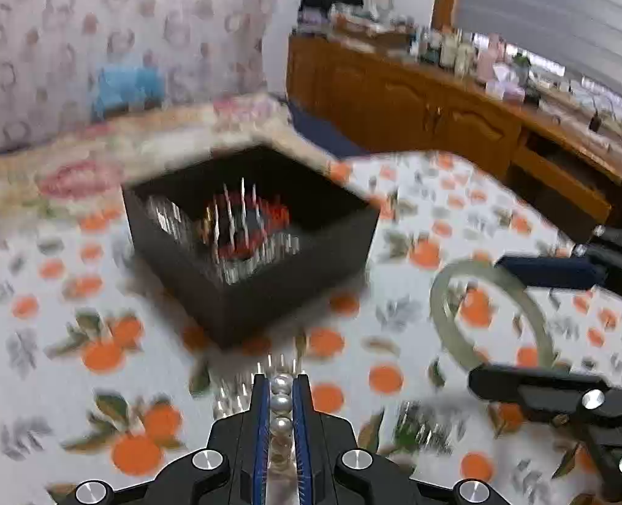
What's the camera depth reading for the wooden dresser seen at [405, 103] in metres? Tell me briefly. It's roughly 1.53 m from the lens.
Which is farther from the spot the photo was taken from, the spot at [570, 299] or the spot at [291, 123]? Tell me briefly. The spot at [291, 123] is deeper.
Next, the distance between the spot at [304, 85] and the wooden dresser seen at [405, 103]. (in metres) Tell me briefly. 0.80 m
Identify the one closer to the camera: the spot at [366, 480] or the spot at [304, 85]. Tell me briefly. The spot at [366, 480] is closest.
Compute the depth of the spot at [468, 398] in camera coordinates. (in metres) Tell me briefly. That's 0.20 m.
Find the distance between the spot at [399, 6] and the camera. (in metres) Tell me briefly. Approximately 1.78 m.
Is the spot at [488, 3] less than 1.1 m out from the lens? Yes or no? no
